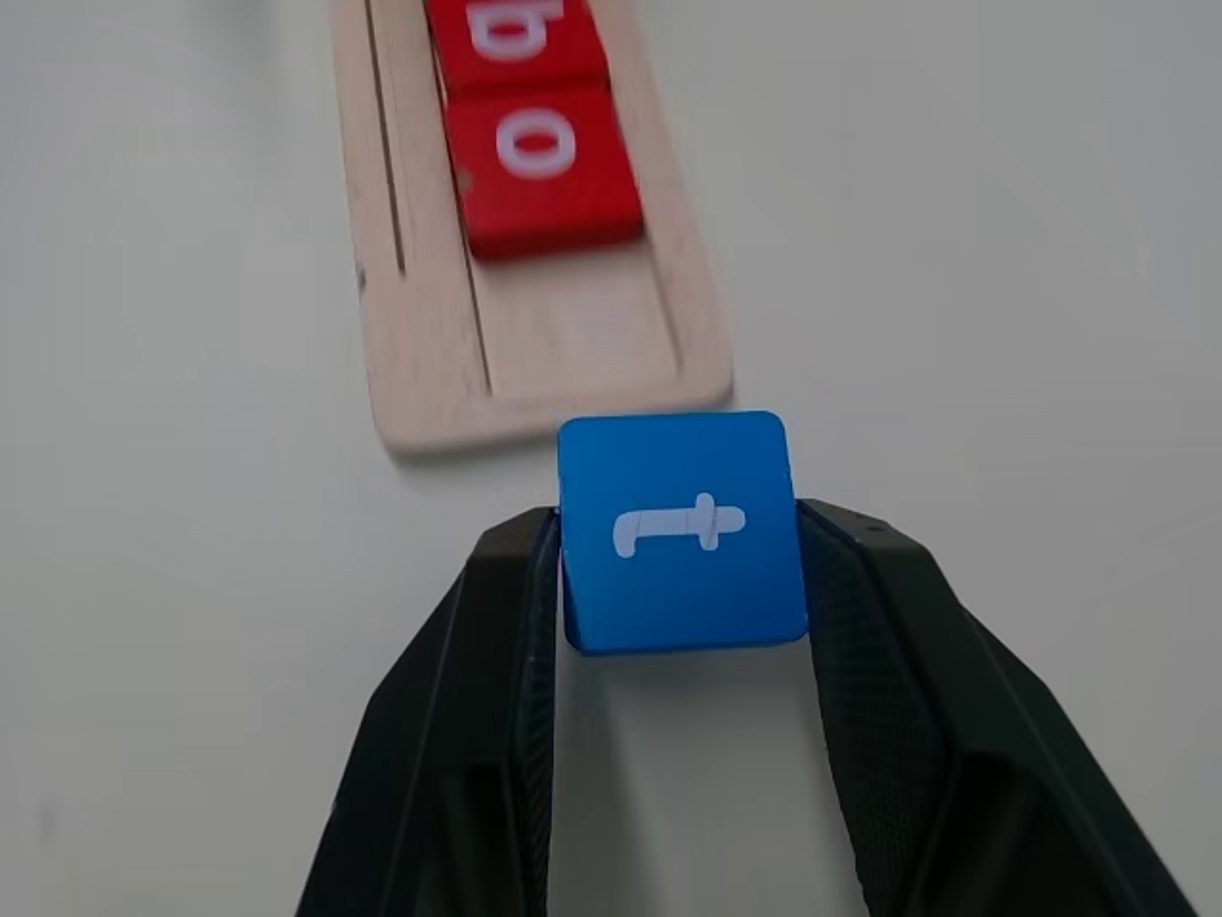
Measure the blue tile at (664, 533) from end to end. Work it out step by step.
Actual size: about 3.0 cm
Edges: (561, 538), (794, 527)
Apparent size = sqrt((794 - 561)^2 + (538 - 527)^2) = 233 px
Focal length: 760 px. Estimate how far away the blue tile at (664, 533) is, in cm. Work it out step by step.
Distance from the camera = focal length * actual size / apparent size = 760 * 3.0 / 233 = 9.8 cm
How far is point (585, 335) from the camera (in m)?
0.135
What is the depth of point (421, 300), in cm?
13.3
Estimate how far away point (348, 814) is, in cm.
5.7
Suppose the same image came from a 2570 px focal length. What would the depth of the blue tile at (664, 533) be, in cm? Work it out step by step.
Distance from the camera = focal length * actual size / apparent size = 2570 * 3.0 / 233 = 33.1 cm
